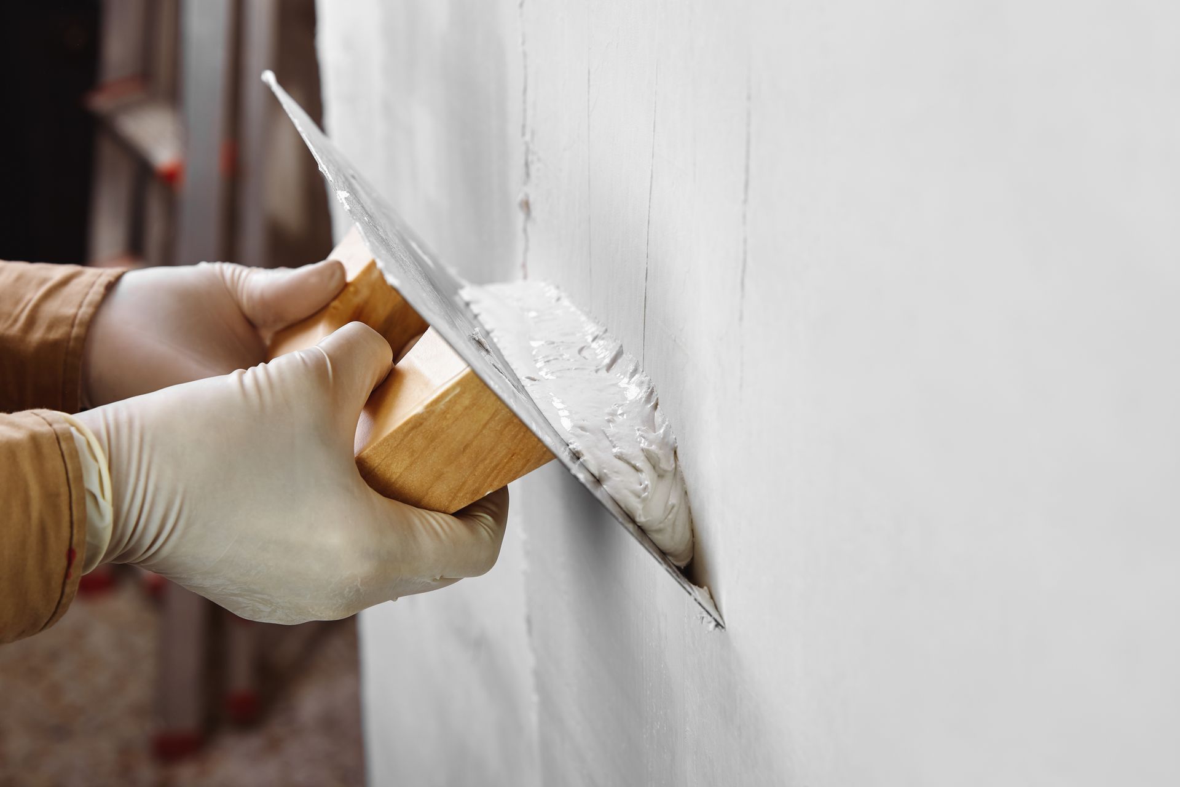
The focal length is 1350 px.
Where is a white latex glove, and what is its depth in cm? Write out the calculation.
Position in the image: (280, 492)
Opposite edges: (78, 418), (496, 549)
Span in the image = sqrt((496 - 78)^2 + (549 - 418)^2) = 438 px
Actual span ≈ 13.1 cm
Depth = focal length * actual span / span in the image = 1350 * 13.1 / 438 = 40.4 cm
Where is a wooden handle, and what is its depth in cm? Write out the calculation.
Position in the image: (420, 401)
Opposite edges: (330, 255), (484, 494)
Span in the image = sqrt((484 - 330)^2 + (494 - 255)^2) = 284 px
Actual span ≈ 8.5 cm
Depth = focal length * actual span / span in the image = 1350 * 8.5 / 284 = 40.4 cm
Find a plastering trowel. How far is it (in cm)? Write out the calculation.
Position in the image: (452, 316)
Opposite edges: (263, 75), (716, 623)
Span in the image = sqrt((716 - 263)^2 + (623 - 75)^2) = 711 px
Actual span ≈ 19.8 cm
Depth = focal length * actual span / span in the image = 1350 * 19.8 / 711 = 37.6 cm
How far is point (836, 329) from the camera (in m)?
0.291
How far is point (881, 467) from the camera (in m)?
0.282
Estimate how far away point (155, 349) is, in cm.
51.8
